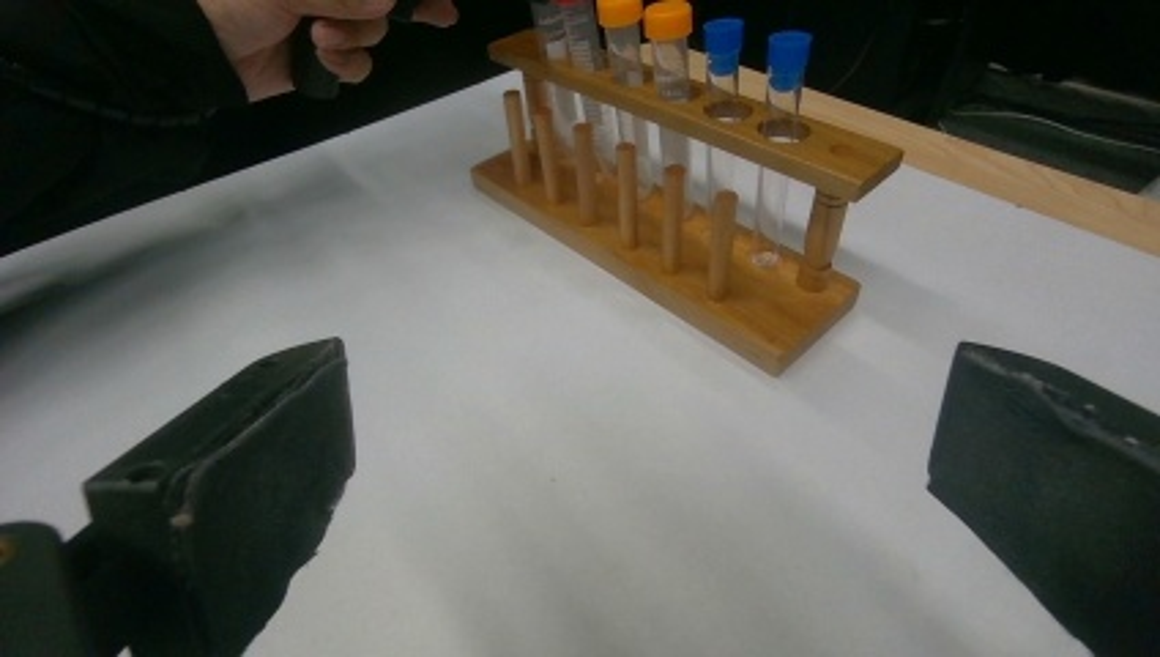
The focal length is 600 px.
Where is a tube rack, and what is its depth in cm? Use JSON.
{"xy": [761, 307], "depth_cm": 28.1}
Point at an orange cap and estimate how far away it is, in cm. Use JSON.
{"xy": [671, 31], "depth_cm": 26.1}
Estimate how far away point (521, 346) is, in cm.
29.4
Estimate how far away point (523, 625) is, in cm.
20.0
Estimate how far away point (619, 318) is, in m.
0.303
